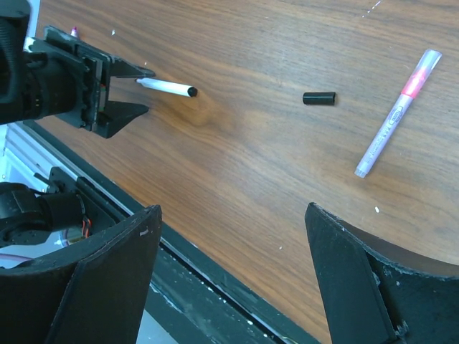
The lilac-tinted pen at (431, 57) — how far ahead of the fingertips along the approach axis?
a. 14 cm b. 25 cm
a. 14 cm
Tell me the gap between the fingertips and the black cap at (311, 98).
a. 5 cm b. 34 cm c. 10 cm d. 18 cm
d. 18 cm
Lateral shift needed to align the end effector with the lilac-tinted pen at (431, 57)?
a. right 16 cm b. left 16 cm
a. right 16 cm
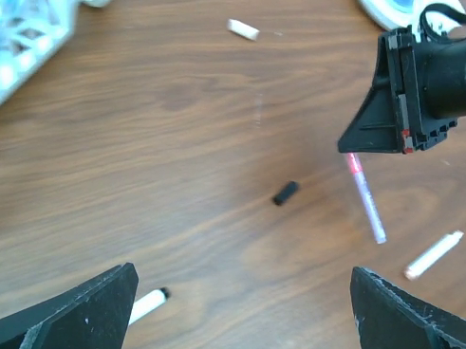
The white pen at (449, 241) — how far ahead of the fingertips along the approach axis?
a. 41 cm b. 20 cm c. 86 cm d. 180 cm
b. 20 cm
Lateral shift needed to align the end effector with the white pen at (449, 241)?
a. right 24 cm b. left 24 cm
a. right 24 cm
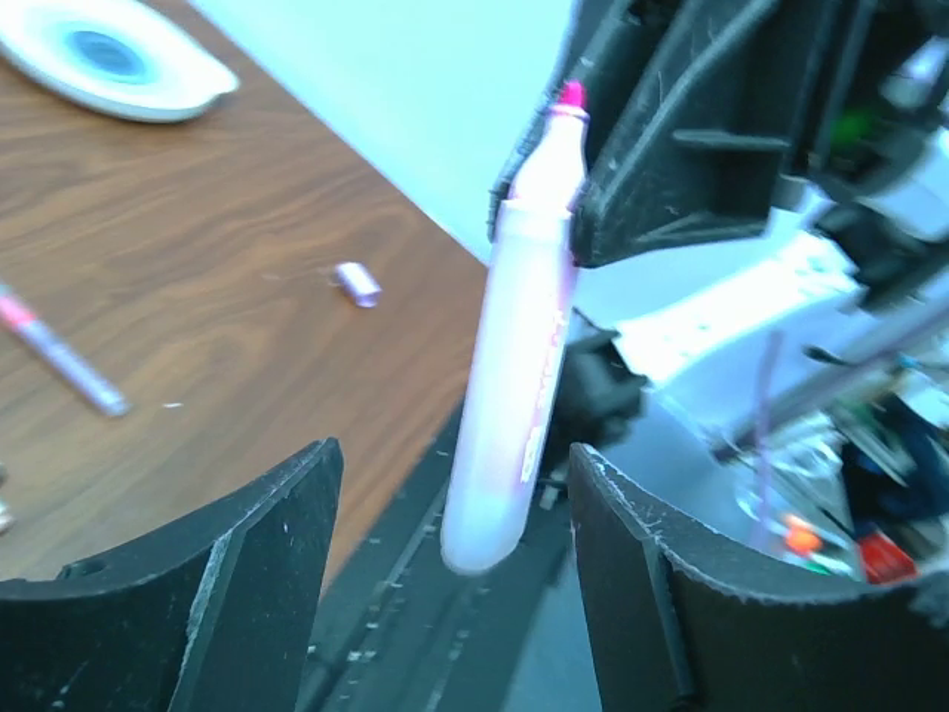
The lilac pen at (18, 318) — how far ahead of the fingertips along the approach axis?
a. 18 cm b. 4 cm c. 39 cm d. 8 cm
a. 18 cm
Lateral shift needed to align the end effector with the lilac pen at (18, 318)?
a. right 28 cm b. left 28 cm
b. left 28 cm
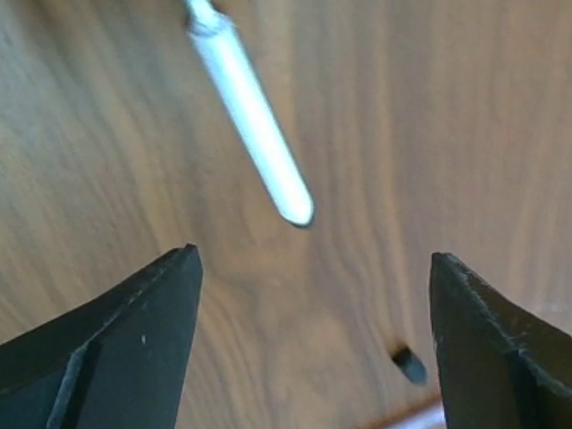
The white pen at (215, 38) — how far ahead of the fingertips along the approach axis?
a. 1 cm b. 7 cm c. 2 cm d. 3 cm
b. 7 cm
Lateral shift needed to align the end effector with the white pen at (215, 38)?
a. right 3 cm b. left 3 cm
b. left 3 cm
